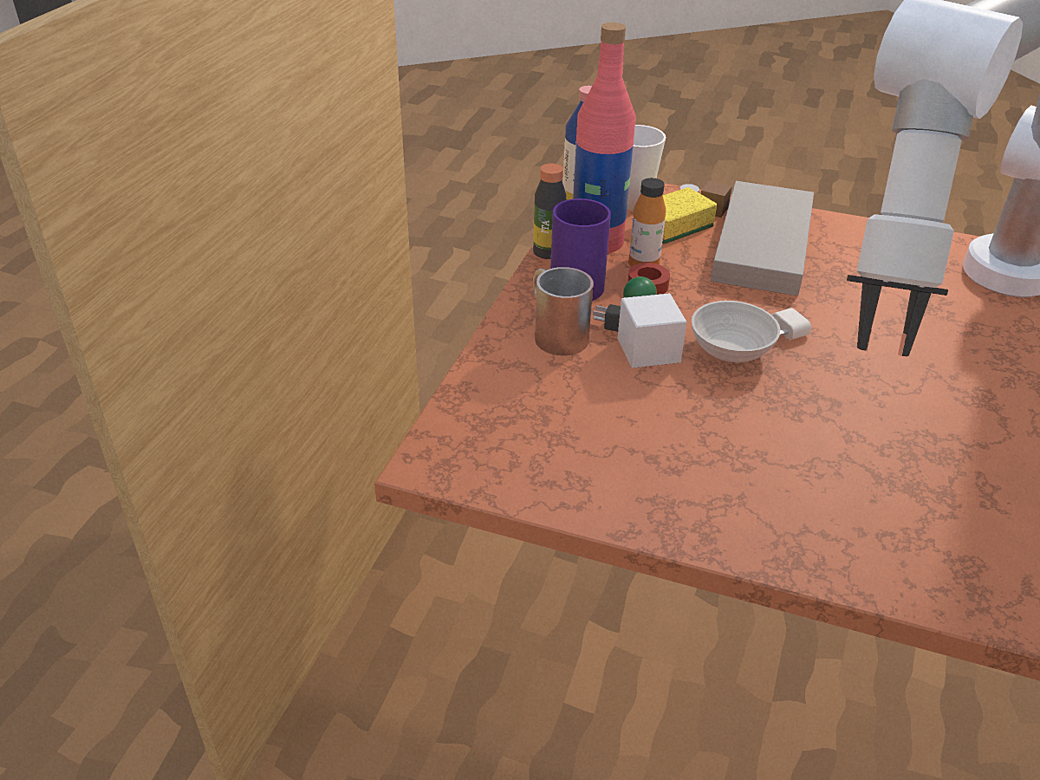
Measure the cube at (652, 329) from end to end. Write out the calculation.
Actual span: about 8.2 cm
Edge pixels: (649, 296), (656, 365)
Apparent span = sqrt((656 - 649)^2 + (365 - 296)^2) = 69 px
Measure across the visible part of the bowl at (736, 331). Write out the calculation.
Actual span: about 10.2 cm
Edge pixels: (693, 331), (779, 331)
Apparent span = 779 - 693 = 86 px
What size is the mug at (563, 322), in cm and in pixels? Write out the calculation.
Actual span: about 10.6 cm
Edge pixels: (563, 267), (563, 354)
Apparent span = 354 - 267 = 87 px
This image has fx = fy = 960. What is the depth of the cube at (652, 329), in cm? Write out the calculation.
Distance = focal length * actual span / apparent span = 960 * 8.2 / 69 = 114.1 cm
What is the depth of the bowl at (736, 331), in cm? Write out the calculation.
Distance = focal length * actual span / apparent span = 960 * 10.2 / 86 = 113.9 cm
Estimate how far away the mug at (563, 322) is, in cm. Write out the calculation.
Distance = focal length * actual span / apparent span = 960 * 10.6 / 87 = 117.0 cm
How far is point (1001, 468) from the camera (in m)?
1.02
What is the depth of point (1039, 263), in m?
1.27
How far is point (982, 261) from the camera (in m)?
1.28
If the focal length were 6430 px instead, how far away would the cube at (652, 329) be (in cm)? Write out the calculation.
Distance = focal length * actual span / apparent span = 6430 * 8.2 / 69 = 764.1 cm
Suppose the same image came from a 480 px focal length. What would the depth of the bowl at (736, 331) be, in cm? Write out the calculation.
Distance = focal length * actual span / apparent span = 480 * 10.2 / 86 = 56.9 cm
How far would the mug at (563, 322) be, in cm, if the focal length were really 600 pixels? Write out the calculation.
Distance = focal length * actual span / apparent span = 600 * 10.6 / 87 = 73.1 cm
